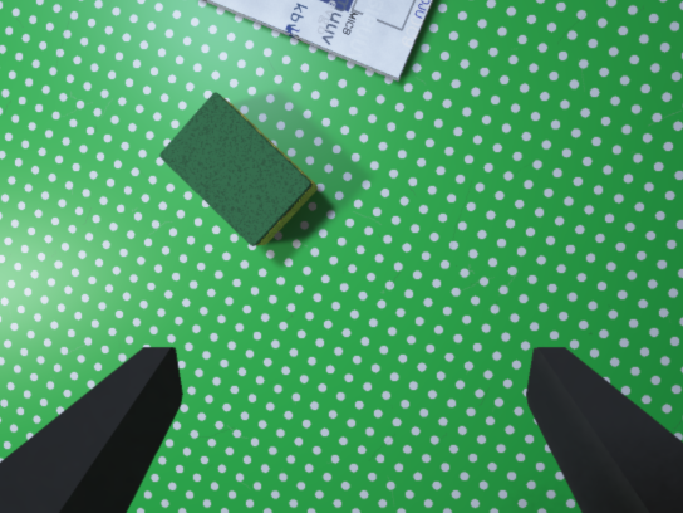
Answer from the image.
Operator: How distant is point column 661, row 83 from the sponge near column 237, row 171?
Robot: About 350 millimetres
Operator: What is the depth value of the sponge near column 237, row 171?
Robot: About 371 millimetres
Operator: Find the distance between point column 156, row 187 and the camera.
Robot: About 417 millimetres
